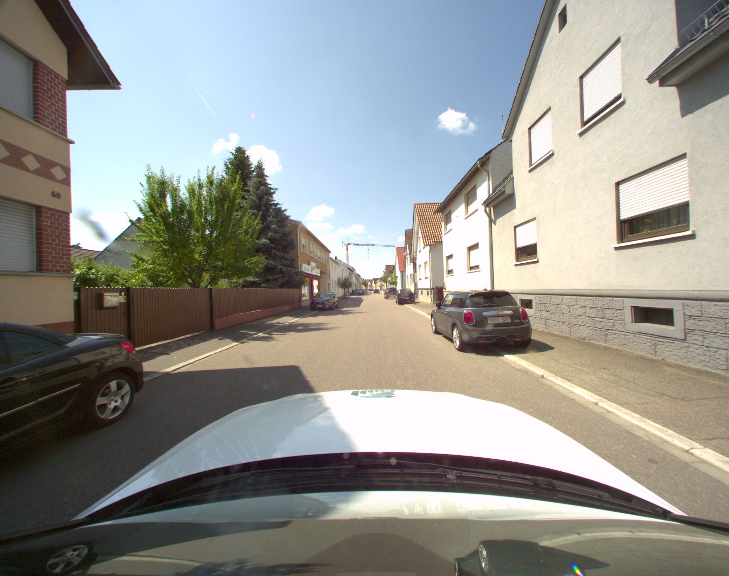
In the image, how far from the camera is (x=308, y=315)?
17345mm

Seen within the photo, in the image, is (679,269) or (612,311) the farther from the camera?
(612,311)

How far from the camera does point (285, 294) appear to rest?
66.7 ft

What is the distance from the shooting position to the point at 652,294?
198 inches

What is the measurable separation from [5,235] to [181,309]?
4.72m

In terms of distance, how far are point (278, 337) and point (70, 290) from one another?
4.91 m

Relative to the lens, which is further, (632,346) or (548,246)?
(548,246)

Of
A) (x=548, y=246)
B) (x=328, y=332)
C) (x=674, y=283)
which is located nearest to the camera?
(x=674, y=283)

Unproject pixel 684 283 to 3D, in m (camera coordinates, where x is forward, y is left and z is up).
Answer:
(4.58, -5.29, 0.05)

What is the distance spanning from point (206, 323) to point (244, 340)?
2742 millimetres

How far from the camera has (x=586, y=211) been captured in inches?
259

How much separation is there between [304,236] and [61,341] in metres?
24.7

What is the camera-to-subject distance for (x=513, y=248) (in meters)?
9.96

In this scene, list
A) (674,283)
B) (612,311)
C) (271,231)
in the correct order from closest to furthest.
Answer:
(674,283), (612,311), (271,231)

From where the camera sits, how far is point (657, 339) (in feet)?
16.4

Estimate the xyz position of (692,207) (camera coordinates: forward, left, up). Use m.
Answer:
(4.42, -5.23, 1.26)

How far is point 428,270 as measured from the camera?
24.5m

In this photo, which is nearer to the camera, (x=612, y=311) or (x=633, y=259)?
(x=633, y=259)

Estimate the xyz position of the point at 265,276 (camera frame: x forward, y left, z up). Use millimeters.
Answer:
(17510, 6651, 658)

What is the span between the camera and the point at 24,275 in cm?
494

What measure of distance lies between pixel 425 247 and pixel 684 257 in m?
20.9

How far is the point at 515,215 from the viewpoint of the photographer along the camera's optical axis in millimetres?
9699

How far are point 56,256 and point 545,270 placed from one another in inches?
468
